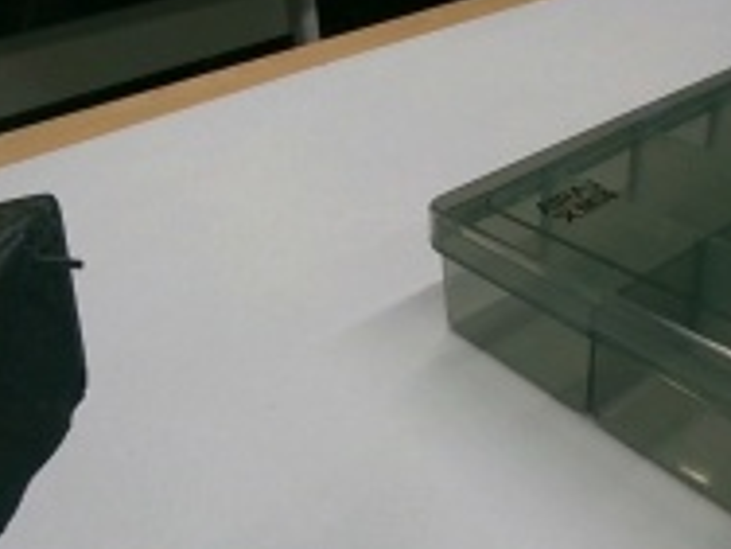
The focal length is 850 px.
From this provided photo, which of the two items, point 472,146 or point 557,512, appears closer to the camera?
point 557,512

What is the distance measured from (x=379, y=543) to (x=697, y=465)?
0.082 m

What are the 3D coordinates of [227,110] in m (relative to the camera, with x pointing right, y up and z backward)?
(-0.075, 0.090, -0.469)

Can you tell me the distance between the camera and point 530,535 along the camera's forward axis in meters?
0.206

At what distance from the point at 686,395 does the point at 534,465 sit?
0.049 metres

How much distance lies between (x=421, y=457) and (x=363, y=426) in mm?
21

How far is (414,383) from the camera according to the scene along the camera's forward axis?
260 mm

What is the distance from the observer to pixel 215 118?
460 mm

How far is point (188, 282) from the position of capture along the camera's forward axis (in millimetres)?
322

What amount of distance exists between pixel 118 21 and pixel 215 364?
168.0cm

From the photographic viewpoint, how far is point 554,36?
1.766ft

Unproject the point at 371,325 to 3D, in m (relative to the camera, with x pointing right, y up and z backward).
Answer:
(0.003, -0.017, -0.287)

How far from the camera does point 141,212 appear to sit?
0.372 metres

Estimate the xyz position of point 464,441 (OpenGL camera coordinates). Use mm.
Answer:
(28, -47, -236)

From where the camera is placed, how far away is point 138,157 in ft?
1.393

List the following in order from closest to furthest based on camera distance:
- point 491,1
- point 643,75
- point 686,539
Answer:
point 686,539 → point 643,75 → point 491,1

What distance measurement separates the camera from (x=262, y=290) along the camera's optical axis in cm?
31.2

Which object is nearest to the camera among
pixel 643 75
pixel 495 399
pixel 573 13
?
pixel 495 399

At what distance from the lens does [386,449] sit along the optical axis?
236 mm

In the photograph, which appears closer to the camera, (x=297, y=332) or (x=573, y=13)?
(x=297, y=332)

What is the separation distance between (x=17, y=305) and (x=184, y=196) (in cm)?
30.9

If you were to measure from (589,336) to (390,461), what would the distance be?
64 millimetres
